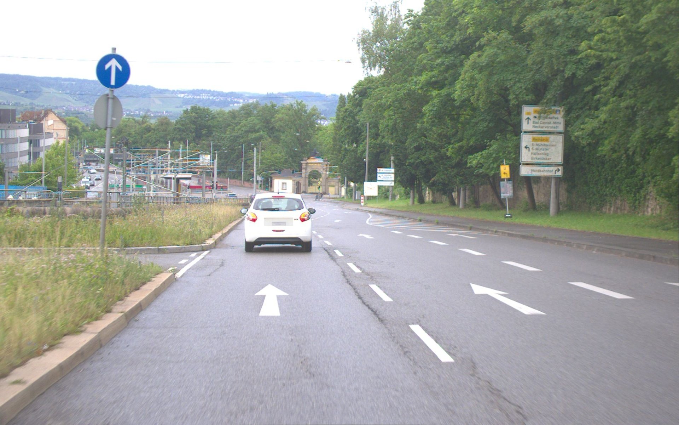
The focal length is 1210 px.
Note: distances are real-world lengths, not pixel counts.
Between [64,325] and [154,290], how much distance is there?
17.8 ft

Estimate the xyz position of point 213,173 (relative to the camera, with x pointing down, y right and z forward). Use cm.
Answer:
(-219, -789, 7689)

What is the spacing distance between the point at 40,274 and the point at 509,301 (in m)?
6.31

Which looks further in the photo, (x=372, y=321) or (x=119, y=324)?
(x=372, y=321)

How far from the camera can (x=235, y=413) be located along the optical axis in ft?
27.2

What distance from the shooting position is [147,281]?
1674 cm

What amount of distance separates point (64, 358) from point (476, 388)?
3.38 meters

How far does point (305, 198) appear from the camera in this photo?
29.2 m

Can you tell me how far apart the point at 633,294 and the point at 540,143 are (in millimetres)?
40789

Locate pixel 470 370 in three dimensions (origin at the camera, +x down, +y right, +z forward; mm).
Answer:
(1367, 1138, 10314)

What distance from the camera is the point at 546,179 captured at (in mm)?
70689

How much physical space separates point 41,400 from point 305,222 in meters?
20.5

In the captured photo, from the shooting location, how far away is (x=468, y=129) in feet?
249

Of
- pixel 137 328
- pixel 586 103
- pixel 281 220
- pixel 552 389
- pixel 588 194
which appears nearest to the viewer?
pixel 552 389

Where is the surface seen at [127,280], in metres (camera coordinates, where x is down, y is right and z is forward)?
(0.90, -2.61, 15.11)

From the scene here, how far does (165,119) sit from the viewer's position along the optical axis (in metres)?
20.2

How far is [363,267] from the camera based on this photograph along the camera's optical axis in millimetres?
23618

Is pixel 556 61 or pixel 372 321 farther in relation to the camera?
pixel 556 61

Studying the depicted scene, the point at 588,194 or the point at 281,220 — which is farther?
the point at 588,194

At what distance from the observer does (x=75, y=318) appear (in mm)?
11348

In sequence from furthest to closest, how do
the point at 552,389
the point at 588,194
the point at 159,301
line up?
the point at 588,194 → the point at 159,301 → the point at 552,389

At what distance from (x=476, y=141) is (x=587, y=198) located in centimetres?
972

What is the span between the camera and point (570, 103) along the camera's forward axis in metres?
52.6
